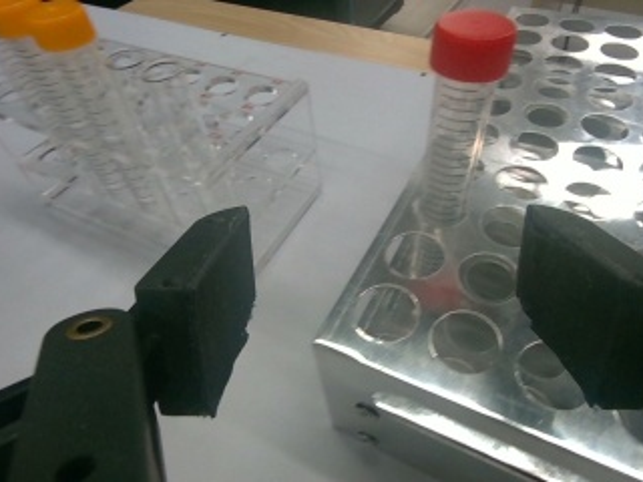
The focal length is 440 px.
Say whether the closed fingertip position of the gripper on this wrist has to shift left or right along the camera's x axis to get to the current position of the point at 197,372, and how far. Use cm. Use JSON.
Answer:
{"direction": "left", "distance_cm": 3.8}

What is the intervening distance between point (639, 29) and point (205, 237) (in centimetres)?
25.9

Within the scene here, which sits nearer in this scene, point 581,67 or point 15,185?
point 581,67

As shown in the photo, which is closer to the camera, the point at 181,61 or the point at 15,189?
the point at 181,61

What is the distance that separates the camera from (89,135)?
20.9cm

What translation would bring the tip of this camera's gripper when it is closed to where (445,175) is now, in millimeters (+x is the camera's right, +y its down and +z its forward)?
(21, -29, 21)

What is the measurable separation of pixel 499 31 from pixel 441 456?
0.129m

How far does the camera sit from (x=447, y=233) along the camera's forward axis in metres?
0.141

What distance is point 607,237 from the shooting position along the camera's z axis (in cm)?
7.9

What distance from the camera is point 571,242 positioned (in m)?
0.079

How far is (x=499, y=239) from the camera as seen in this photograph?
0.137 metres

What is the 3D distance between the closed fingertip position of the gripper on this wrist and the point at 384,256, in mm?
28

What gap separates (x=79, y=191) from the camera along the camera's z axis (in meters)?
0.284

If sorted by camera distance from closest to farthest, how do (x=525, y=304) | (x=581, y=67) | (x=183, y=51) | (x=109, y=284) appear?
(x=525, y=304)
(x=581, y=67)
(x=109, y=284)
(x=183, y=51)

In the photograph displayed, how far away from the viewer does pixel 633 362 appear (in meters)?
0.068

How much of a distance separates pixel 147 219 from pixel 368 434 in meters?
0.178

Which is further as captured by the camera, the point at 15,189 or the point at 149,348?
the point at 15,189

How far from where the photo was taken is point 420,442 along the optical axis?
0.465ft

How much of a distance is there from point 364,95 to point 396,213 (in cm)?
21.0

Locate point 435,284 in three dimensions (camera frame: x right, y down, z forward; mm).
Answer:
(34, 13, 129)

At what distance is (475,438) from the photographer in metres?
0.125

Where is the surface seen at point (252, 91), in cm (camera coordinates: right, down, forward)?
(-3.4, -7.4, 21.8)

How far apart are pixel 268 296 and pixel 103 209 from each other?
125mm

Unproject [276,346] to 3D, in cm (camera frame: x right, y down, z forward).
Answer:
(-2.0, 4.9, 20.3)

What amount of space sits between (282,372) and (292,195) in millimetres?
101

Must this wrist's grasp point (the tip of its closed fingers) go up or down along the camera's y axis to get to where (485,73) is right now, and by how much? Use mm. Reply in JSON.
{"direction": "up", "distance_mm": 50}

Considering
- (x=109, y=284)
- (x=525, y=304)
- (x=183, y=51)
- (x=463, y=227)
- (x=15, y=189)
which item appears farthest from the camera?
(x=183, y=51)
